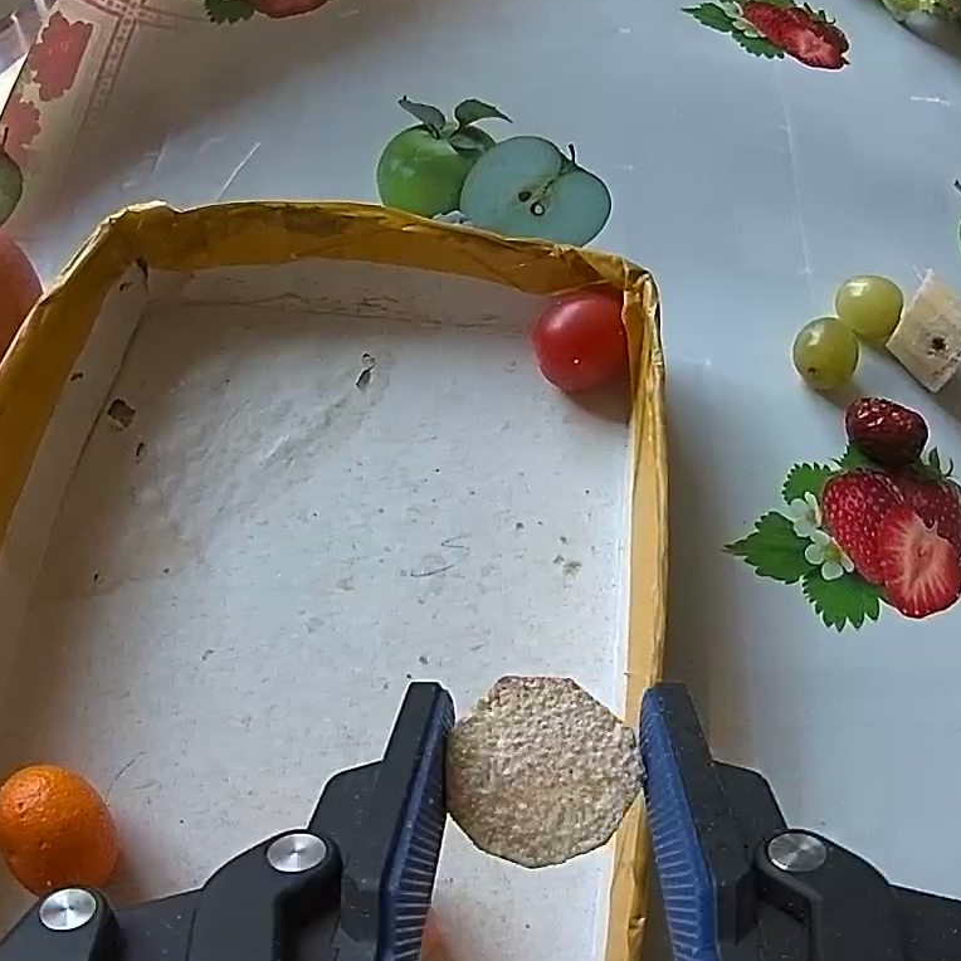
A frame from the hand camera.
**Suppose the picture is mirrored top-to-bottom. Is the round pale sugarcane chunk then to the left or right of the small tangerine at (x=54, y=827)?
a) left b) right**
b

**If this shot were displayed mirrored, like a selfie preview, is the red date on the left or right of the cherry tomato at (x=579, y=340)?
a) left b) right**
a

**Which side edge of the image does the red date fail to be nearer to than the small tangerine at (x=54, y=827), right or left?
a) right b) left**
b

